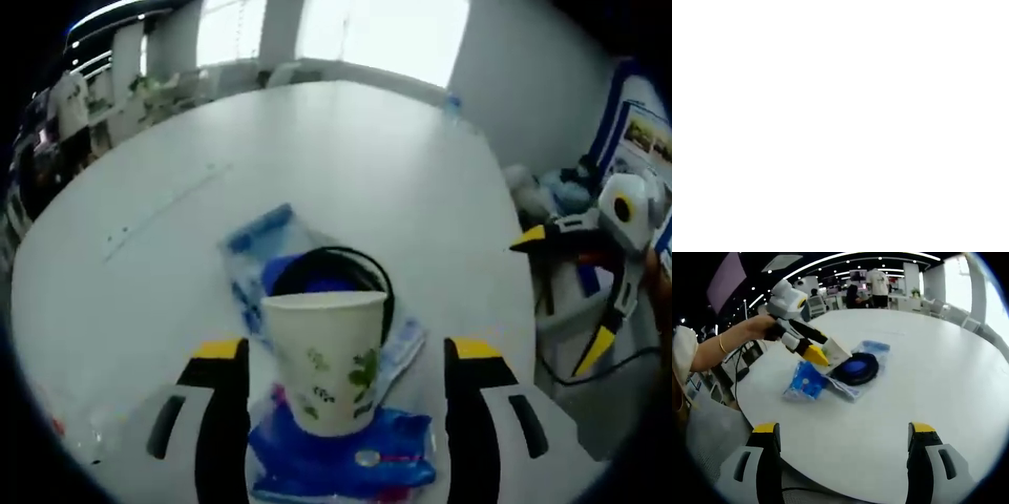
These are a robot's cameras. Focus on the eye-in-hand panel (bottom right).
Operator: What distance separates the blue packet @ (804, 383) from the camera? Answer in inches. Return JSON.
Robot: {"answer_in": 10.5}
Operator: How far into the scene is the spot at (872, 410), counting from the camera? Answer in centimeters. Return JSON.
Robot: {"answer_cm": 20.5}
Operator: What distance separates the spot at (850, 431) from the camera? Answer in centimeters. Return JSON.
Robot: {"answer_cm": 18.3}
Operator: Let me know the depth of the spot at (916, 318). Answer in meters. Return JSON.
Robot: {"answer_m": 0.605}
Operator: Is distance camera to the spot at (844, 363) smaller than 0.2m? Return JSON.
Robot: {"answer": false}
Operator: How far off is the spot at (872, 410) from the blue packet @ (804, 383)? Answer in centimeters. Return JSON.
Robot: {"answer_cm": 17.1}
